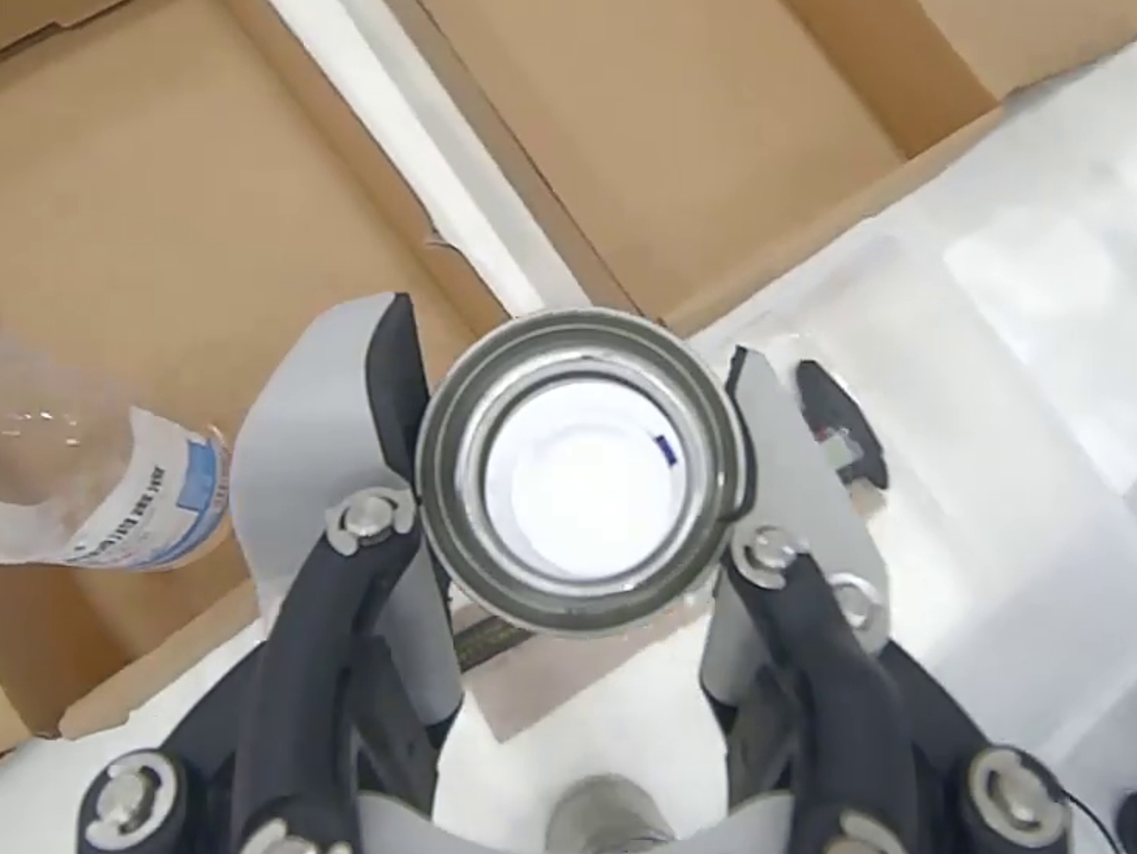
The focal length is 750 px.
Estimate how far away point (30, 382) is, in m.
0.20
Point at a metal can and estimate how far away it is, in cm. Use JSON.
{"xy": [580, 449], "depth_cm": 10.6}
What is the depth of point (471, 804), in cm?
31.2
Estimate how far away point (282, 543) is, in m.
0.10
